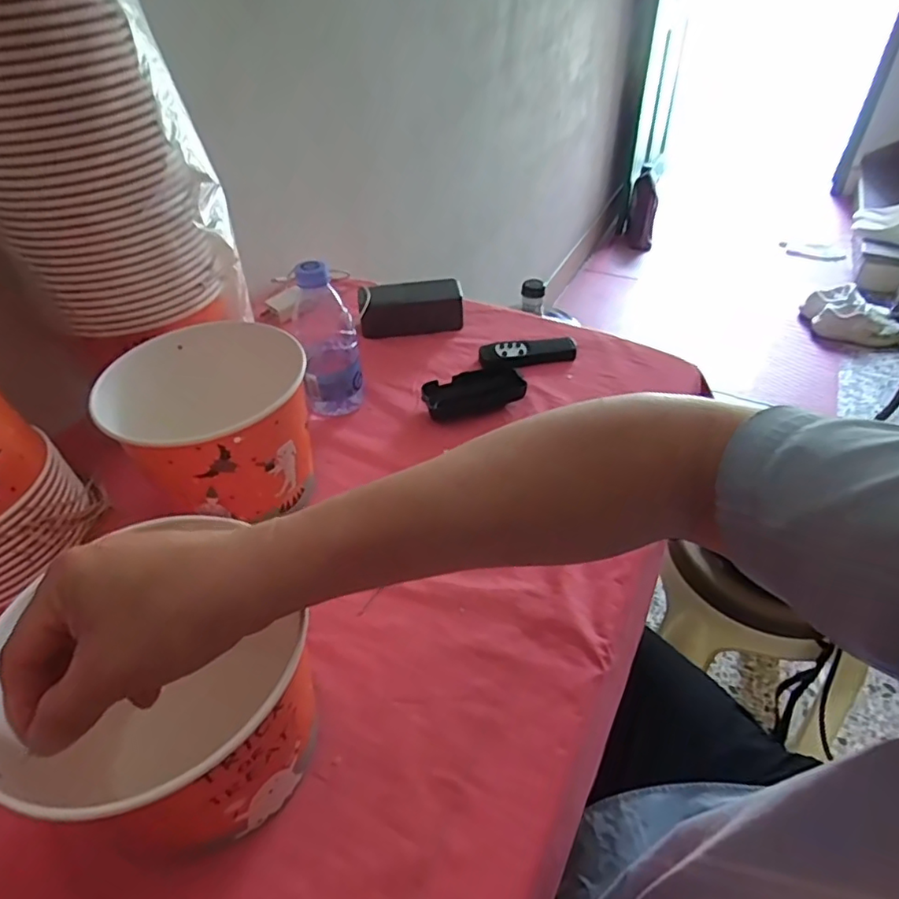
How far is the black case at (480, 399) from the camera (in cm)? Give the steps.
Edge pixels: (425, 404), (526, 384)
Physical size ≈ 11.3 cm
Size in pixels = √((526 - 425)² + (404 - 384)²) = 103 px
Focal length ≈ 590 px
Depth = focal length × physical size / size in pixels = 590 × 11.3 / 103 = 64.7 cm
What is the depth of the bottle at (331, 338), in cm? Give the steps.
Edge pixels: (306, 261), (344, 415)
Physical size ≈ 16.3 cm
Size in pixels = √((344 - 306)² + (415 - 261)²) = 159 px
Depth = focal length × physical size / size in pixels = 590 × 16.3 / 159 = 60.5 cm
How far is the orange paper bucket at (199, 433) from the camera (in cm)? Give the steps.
Edge pixels: (89, 414), (308, 414)
Physical size ≈ 19.4 cm
Size in pixels = 308 - 89 = 219 px
Depth = focal length × physical size / size in pixels = 590 × 19.4 / 219 = 52.3 cm
